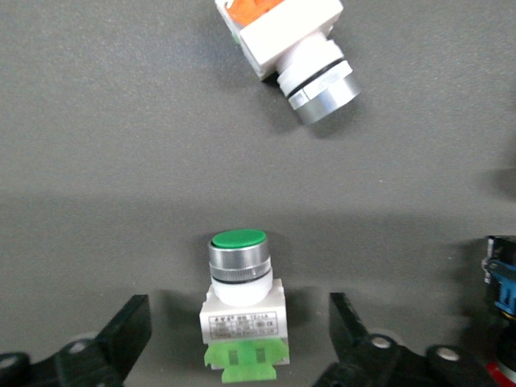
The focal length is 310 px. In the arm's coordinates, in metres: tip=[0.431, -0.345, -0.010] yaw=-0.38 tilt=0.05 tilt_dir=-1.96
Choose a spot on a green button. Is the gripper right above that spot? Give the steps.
Green button: pixel (239, 310)
Spot straight below the gripper: (240, 315)
Gap right in the picture ≈ 0.002 m
Gap up in the picture ≈ 0.018 m
Picture right, in the arm's axes = (cos(yaw), sin(yaw)) = (cos(-0.38), sin(-0.38)) = (0.929, -0.371)
Picture up, in the arm's axes = (-sin(yaw), cos(yaw)) = (0.371, 0.929)
Move = gap right × picture right + gap up × picture up = 0.002 × (0.929, -0.371) + 0.018 × (0.371, 0.929) = (0.009, 0.016) m
Target = tip + move = (0.431, -0.345) + (0.009, 0.016) = (0.440, -0.329) m
Distance to move = √(0.009² + 0.016²) = 0.018 m
Lined up (within 0.02 m)? 0.018 < 0.02, so yes
